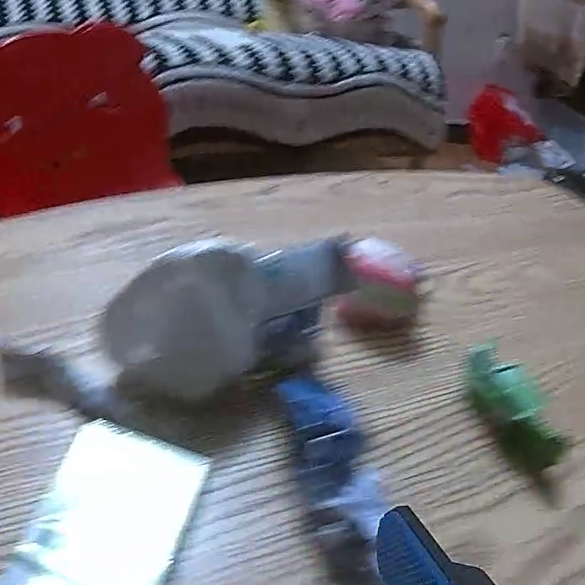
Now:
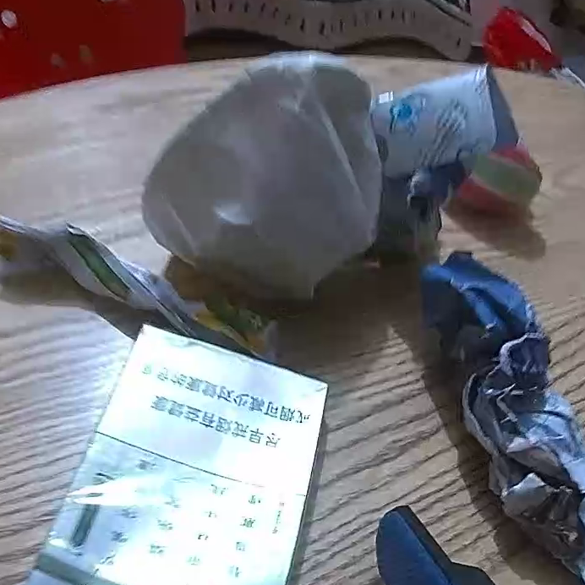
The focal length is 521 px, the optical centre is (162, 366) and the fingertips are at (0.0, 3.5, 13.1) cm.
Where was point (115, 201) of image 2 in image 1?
[86, 322]
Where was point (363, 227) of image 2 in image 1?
[240, 357]
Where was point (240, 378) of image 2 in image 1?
[150, 455]
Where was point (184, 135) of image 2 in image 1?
[117, 299]
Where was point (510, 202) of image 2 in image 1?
[393, 318]
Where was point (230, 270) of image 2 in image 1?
[155, 382]
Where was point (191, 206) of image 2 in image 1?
[125, 343]
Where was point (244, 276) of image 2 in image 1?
[164, 386]
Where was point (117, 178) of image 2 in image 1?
[89, 302]
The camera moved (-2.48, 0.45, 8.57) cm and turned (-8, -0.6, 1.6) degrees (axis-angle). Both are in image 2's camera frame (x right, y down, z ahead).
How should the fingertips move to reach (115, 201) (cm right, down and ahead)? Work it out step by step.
In image 1: (86, 322)
Lens distortion: too large to triangulate
Depth by eye ~ 22.3 cm
Right of the camera ~ -2.1 cm
Down from the camera ~ -7.3 cm
From the fingertips = (right, down, depth) - fingertips = (-2.1, -7.3, 22.3) - (0.0, 3.5, 13.1) = (-2.1, -10.8, 9.2) cm
Between the fingers? no
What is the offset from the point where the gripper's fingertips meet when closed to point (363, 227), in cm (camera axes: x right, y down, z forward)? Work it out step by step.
In image 1: (240, 357)
Lens distortion: too large to triangulate
Depth by eye ~ 14.8 cm
Right of the camera ~ 6.2 cm
Down from the camera ~ -4.3 cm
From the fingertips = (right, down, depth) - fingertips = (6.2, -4.3, 14.8) - (0.0, 3.5, 13.1) = (6.2, -7.8, 1.7) cm
Between the fingers? no
